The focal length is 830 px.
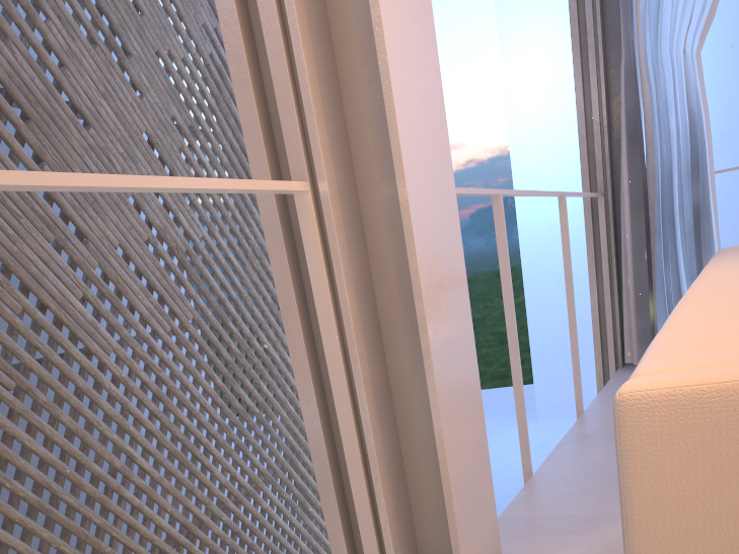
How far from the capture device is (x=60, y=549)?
8.31 feet

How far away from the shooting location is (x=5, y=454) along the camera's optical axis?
96.0 inches

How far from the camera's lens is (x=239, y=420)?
400 cm

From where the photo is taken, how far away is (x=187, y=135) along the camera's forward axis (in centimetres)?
399

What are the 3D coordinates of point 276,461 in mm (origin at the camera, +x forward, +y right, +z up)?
(4278, -485, -885)

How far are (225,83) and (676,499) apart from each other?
4.36 metres

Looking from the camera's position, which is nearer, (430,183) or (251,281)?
(430,183)

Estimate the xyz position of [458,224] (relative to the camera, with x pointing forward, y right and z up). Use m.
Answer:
(0.99, 0.10, 0.05)

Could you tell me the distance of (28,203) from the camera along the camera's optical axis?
9.40 feet

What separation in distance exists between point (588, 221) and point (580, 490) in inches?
53.9

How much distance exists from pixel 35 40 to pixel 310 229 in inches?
98.6

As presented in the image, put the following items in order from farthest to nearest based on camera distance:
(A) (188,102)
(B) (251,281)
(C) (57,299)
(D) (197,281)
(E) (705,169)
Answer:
1. (B) (251,281)
2. (A) (188,102)
3. (D) (197,281)
4. (C) (57,299)
5. (E) (705,169)

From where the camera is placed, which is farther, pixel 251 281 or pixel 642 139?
pixel 251 281

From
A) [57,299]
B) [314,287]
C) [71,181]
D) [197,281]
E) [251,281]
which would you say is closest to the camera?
[71,181]

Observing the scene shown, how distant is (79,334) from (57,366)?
6.6 inches

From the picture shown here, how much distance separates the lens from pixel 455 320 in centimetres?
94

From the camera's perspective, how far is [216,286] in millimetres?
3915

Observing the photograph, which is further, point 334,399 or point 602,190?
point 602,190

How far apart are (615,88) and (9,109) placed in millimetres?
1762

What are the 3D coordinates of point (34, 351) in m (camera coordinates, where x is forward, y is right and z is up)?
(2.77, -1.05, -0.23)

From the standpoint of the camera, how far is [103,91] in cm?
343

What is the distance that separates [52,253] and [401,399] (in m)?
2.21

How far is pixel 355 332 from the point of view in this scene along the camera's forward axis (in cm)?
90
